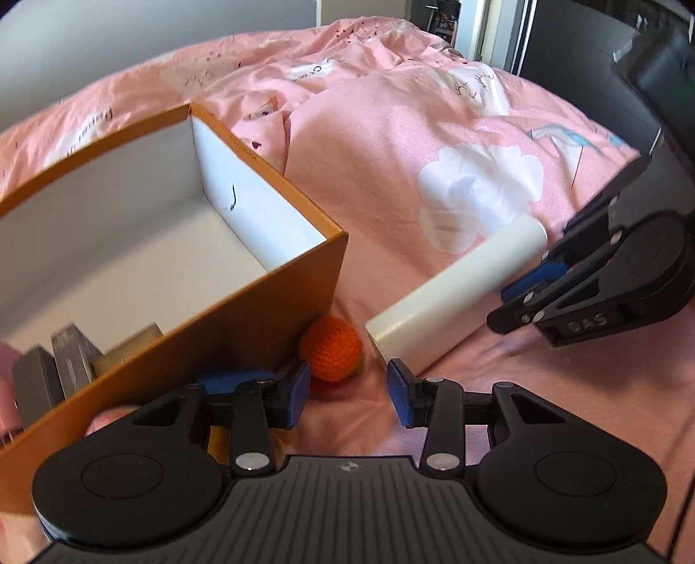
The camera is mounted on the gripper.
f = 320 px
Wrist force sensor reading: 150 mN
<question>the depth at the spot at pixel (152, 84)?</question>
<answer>Its depth is about 0.482m.</answer>
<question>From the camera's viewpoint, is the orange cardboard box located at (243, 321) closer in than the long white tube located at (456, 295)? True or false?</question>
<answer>true</answer>
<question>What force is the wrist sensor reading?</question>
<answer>The wrist sensor is reading 150 mN.</answer>
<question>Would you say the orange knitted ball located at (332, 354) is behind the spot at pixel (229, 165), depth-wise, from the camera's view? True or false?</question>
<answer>false</answer>
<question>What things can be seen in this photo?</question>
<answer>There is an open box with a white inside and a few small blocks in it, an orange textured ball, a long white tube-like object, pink patterned fabric and two black grippers.</answer>
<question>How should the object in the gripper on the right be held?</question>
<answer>Gently but firmly, without squashing it</answer>
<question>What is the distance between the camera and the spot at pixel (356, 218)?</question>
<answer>About 0.268m.</answer>
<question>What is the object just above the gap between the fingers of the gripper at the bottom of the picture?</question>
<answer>An orange textured ball</answer>
